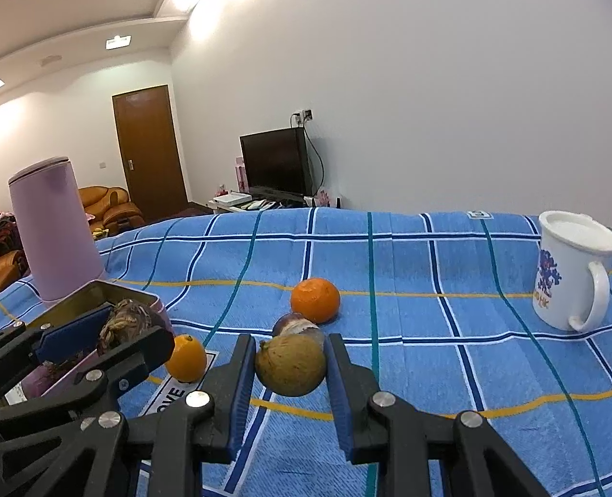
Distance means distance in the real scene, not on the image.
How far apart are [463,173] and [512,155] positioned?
24.9cm

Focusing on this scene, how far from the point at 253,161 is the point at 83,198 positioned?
2.573m

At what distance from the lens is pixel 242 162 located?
7.925 feet

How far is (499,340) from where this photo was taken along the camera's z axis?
20.9 cm

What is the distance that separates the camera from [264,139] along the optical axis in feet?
6.496

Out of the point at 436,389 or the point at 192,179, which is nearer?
the point at 436,389

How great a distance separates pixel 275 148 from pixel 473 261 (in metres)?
1.806

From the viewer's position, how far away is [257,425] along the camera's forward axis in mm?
168

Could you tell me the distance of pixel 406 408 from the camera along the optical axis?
71 millimetres

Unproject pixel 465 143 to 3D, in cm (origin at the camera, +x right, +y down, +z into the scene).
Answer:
(68.4, -45.7, 107.7)

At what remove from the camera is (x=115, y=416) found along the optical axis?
0.193 feet

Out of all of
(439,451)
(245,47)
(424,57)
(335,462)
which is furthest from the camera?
(245,47)

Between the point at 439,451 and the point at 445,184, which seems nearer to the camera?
the point at 439,451

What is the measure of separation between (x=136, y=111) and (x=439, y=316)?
182.91 inches

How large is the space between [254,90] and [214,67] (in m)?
0.867

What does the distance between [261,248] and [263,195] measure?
75.13 inches

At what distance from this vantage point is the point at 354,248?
355 mm

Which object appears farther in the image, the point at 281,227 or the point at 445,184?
the point at 445,184

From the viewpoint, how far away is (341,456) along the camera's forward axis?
143mm

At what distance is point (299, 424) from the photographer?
169 millimetres

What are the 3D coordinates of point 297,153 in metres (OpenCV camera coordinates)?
(-0.046, -0.592, 1.770)

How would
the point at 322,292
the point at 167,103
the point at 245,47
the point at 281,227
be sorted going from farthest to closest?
the point at 167,103 → the point at 245,47 → the point at 281,227 → the point at 322,292

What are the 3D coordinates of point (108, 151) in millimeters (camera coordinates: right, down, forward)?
(-2788, -1442, 3374)
